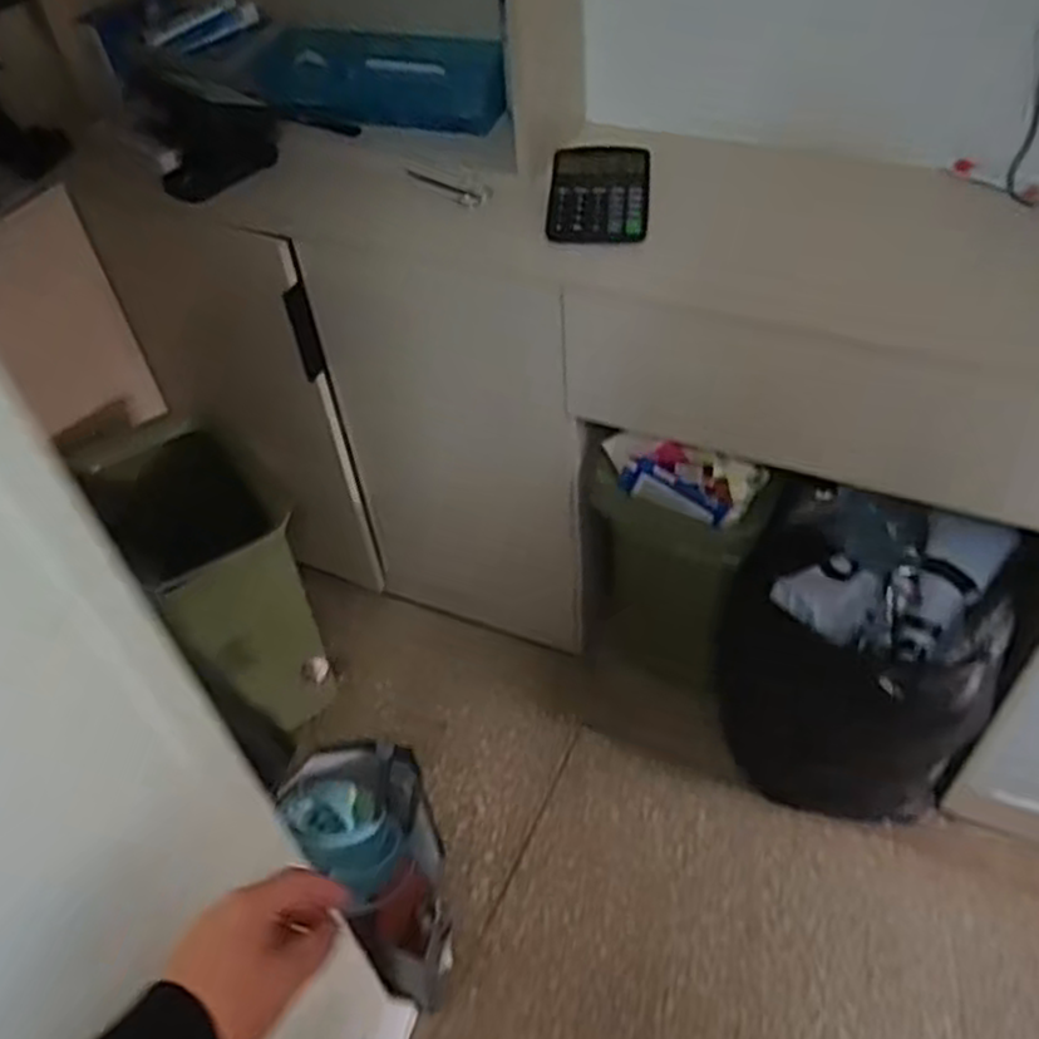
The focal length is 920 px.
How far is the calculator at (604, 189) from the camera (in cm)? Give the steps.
Edges: (548, 196), (649, 196)
Real size: about 12.5 cm
Apparent size = 649 - 548 = 101 px
Depth = focal length * real size / apparent size = 920 * 12.5 / 101 = 113.9 cm
